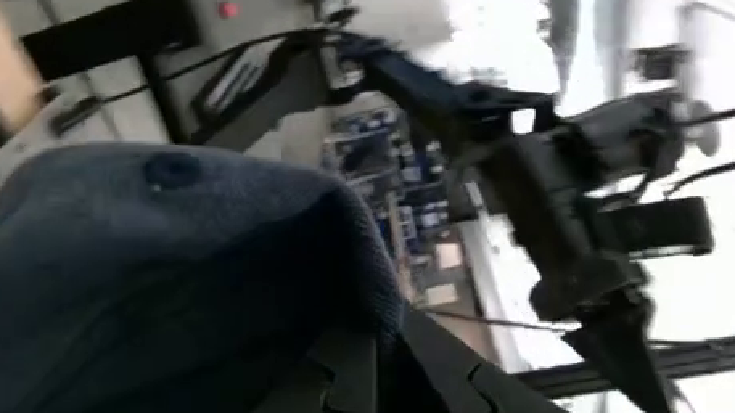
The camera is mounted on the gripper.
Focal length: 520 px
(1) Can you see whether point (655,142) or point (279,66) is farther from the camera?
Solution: Point (279,66)
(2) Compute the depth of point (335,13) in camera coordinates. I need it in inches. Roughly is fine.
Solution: 172 inches
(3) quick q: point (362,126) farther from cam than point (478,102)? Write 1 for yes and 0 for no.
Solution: 1
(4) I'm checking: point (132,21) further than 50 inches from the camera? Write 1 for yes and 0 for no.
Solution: 0
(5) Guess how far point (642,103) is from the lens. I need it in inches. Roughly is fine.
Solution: 16 inches
